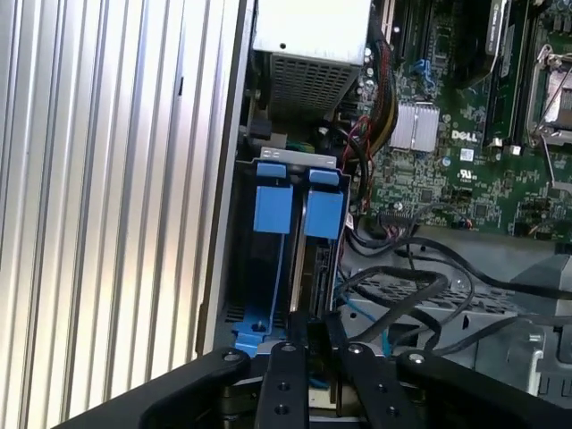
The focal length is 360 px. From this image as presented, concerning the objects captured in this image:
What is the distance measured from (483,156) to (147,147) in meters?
0.331

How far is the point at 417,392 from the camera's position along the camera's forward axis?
96 millimetres

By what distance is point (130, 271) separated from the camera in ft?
1.130

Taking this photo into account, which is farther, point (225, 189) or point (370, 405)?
point (225, 189)

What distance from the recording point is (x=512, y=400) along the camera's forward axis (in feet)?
0.264

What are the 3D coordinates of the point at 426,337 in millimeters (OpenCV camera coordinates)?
(108, 91, 270)

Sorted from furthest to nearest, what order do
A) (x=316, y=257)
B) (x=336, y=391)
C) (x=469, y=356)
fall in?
(x=469, y=356)
(x=316, y=257)
(x=336, y=391)

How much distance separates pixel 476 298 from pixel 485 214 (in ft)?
0.285

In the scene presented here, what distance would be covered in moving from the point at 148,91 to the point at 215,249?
9.00 inches

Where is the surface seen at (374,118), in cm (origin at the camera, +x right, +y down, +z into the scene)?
(7.0, -7.9, 27.8)

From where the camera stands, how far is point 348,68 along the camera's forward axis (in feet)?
0.646

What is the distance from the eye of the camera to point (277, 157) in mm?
202

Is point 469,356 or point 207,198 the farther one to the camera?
point 207,198

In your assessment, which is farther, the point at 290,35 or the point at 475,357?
the point at 475,357

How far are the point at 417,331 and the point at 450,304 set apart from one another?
38 mm

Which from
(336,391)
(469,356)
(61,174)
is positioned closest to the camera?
(336,391)

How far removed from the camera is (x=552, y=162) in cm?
35.4

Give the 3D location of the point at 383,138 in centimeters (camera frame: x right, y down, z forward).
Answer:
(7.9, -6.4, 28.3)

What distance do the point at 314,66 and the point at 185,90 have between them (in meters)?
0.189

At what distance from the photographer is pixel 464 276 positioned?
1.172ft

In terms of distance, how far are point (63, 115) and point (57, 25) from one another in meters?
0.085

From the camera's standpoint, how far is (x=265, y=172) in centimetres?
19.7

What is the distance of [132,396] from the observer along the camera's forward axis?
8.5cm
